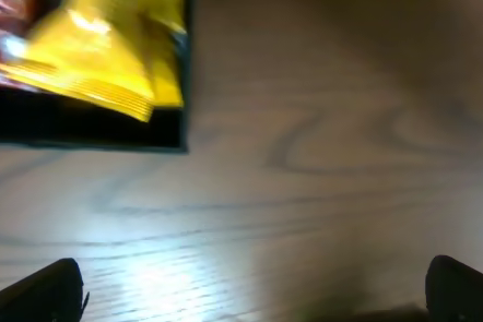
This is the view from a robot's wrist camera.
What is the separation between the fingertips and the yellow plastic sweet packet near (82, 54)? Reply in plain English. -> About 5.1 inches.
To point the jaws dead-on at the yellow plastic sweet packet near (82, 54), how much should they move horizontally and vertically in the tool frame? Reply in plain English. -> Go 3.0 inches left and 1.8 inches up.
